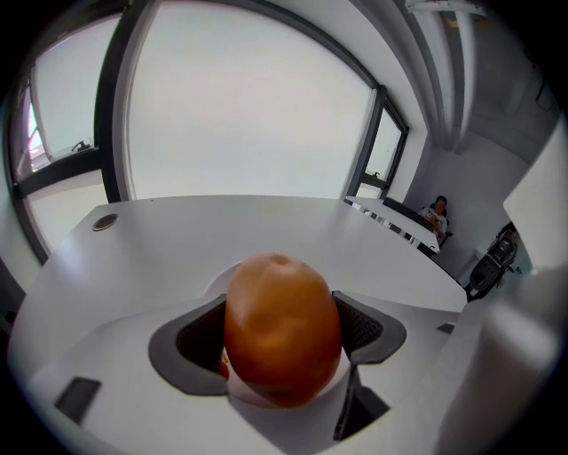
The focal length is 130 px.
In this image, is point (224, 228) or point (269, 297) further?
point (224, 228)

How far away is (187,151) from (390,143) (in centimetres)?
189.5

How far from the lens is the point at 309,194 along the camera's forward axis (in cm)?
102.0

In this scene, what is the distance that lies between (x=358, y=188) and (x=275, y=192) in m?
0.833

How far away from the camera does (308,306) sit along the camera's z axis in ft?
0.233

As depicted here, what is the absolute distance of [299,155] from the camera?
79.5 centimetres

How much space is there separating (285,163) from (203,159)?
0.464m

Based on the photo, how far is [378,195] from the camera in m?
1.621

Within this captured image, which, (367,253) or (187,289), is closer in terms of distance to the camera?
(187,289)

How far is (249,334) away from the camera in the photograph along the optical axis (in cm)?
6.3

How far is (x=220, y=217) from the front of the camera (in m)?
0.260

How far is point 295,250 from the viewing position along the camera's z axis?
0.749 ft

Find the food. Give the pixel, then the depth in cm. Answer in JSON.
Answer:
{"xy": [282, 328], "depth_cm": 6.2}

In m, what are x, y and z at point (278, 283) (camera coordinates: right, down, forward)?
(-0.003, 0.031, 0.072)

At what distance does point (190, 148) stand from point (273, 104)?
1.559 ft

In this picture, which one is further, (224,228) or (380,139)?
(380,139)

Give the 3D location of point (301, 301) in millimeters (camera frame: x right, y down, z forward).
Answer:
(10, 41, 70)

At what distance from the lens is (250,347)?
6.0 cm
